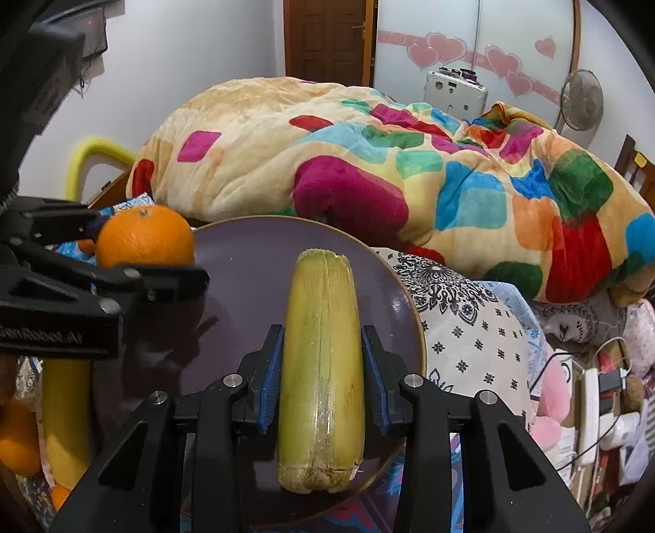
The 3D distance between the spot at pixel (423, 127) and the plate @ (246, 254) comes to 68 cm.
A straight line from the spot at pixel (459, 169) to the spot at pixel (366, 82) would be 160 cm long.
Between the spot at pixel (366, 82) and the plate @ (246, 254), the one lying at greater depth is the spot at pixel (366, 82).
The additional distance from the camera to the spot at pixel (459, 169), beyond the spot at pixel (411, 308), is 21 cm.
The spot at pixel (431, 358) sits 13 cm from the camera.
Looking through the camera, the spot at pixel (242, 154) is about 38 cm away.
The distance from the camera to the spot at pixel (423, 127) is 60 cm.
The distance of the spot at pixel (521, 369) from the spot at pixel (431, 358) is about 7 cm.
